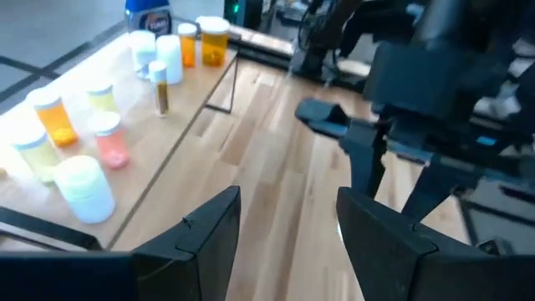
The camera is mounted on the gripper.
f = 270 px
Q: Where should a text box go to avoid covering the white cap at (104, 120), right or left?
A: Right
Q: A hand reaching in from which edge of the photo is less likely to knock the white cap at (104, 120), left or right?
A: Right
Q: If the camera had to dodge the blue-capped bottle at (140, 22), which way should it dodge, right or left?
A: Right
Q: Which way should the camera pan to bring the blue-capped bottle at (140, 22) to the middle of the frame: left or right?
A: Left
